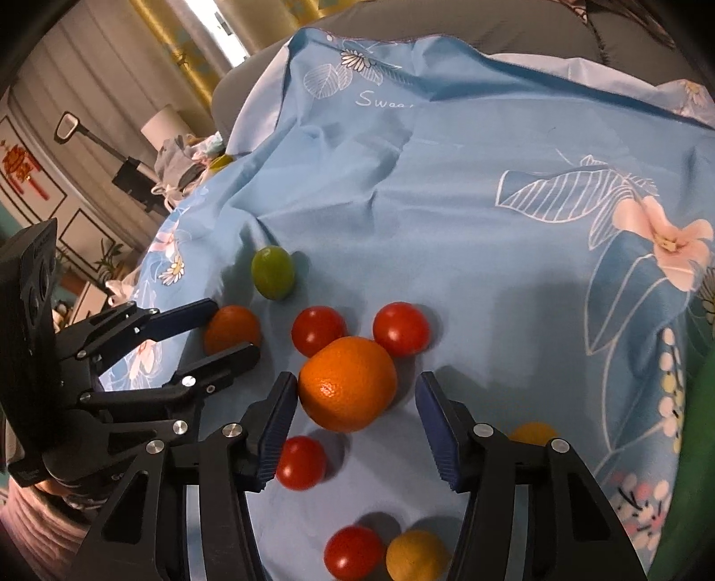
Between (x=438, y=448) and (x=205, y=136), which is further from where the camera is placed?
(x=205, y=136)

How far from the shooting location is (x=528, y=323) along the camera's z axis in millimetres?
123

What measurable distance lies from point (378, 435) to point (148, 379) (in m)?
0.250

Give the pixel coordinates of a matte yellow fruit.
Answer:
(415, 556)

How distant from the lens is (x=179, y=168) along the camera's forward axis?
0.500m

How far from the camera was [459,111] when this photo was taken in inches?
10.26

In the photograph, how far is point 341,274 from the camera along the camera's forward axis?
0.189 meters

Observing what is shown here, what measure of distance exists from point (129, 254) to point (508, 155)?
257.3 centimetres

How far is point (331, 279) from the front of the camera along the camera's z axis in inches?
7.50

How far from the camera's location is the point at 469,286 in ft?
0.480

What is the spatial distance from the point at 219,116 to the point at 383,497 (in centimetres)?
69.5

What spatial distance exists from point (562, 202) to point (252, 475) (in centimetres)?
19.9

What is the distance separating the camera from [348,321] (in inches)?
6.62

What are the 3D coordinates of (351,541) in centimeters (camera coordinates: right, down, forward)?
(-0.2, 10.0, 8.5)

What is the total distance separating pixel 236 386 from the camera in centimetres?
17.5

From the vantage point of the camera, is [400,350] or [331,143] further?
[331,143]

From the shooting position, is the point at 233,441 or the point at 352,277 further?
the point at 352,277

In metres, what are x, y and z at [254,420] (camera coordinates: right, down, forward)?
(-0.034, 0.038, 0.082)
